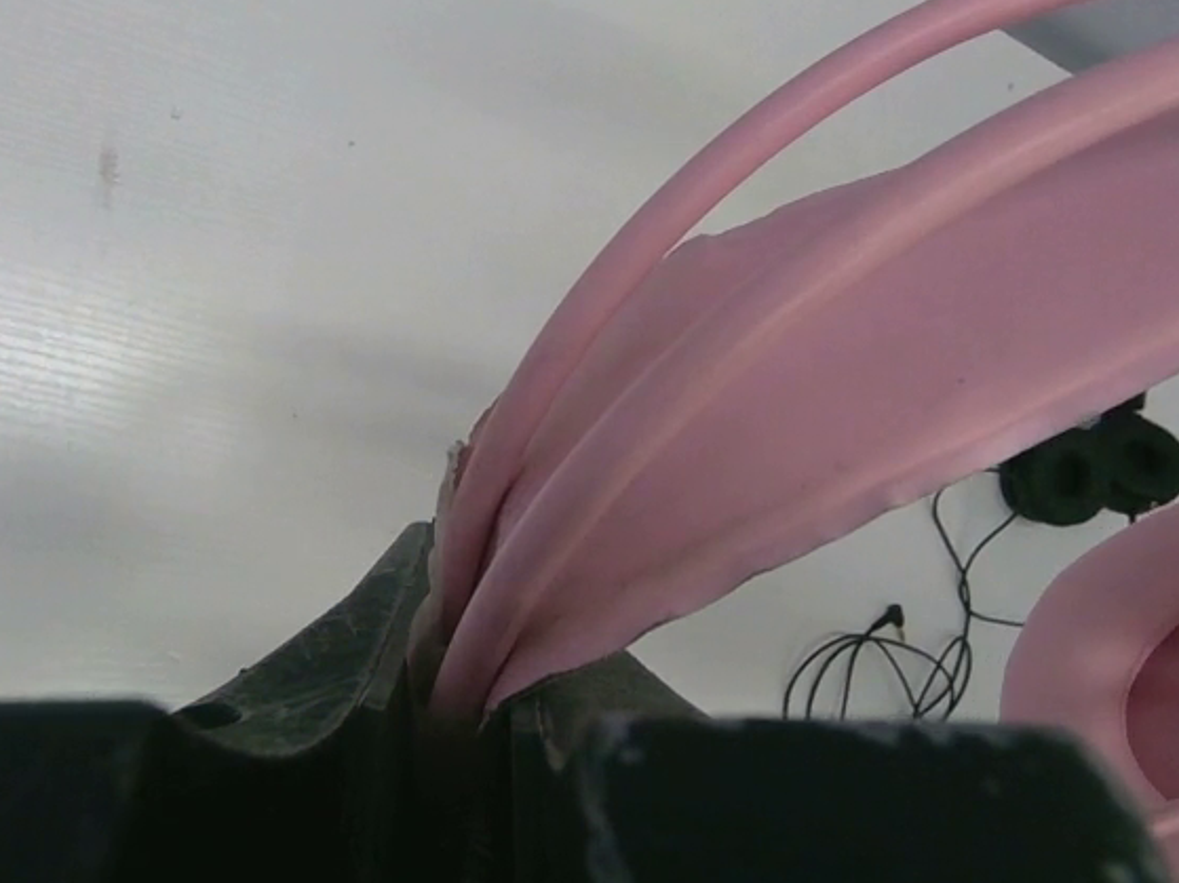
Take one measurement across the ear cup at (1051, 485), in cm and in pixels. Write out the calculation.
Real size ≈ 6.3 cm
Opposite edges: (1009, 503), (1099, 467)
Apparent size = √((1099 − 1009)² + (503 − 467)²) = 97 px
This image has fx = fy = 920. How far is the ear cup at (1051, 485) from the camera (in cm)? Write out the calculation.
Depth = focal length × real size / apparent size = 920 × 6.3 / 97 = 59.8 cm
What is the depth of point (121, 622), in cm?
37.0
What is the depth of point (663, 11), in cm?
48.7
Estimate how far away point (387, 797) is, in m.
0.081
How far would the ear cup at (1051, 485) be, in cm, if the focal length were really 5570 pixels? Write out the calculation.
Depth = focal length × real size / apparent size = 5570 × 6.3 / 97 = 361.8 cm
